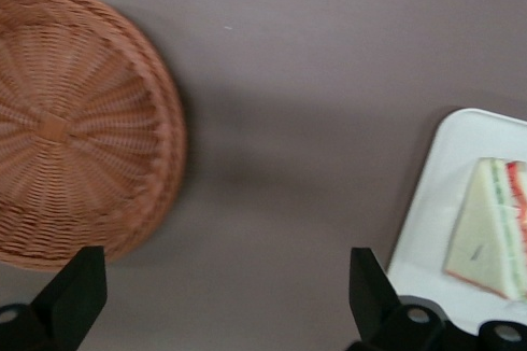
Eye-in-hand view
If you want to line up with the reddish-brown wicker basket at column 44, row 118, is it a left or a right move? Left
How much more must the gripper move forward for its fingers to be level with the reddish-brown wicker basket at column 44, row 118? 286 mm
Report the distance the sandwich at column 501, row 234 lies ahead of the fingertips along the gripper's heading. 215 mm
Please report the up or down distance, in the wrist camera image, between the gripper's pointing line and the reddish-brown wicker basket at column 44, row 118. Up by 6 mm
How far across, left or right, is the sandwich at column 501, row 234 from the jaws? Right by 240 mm
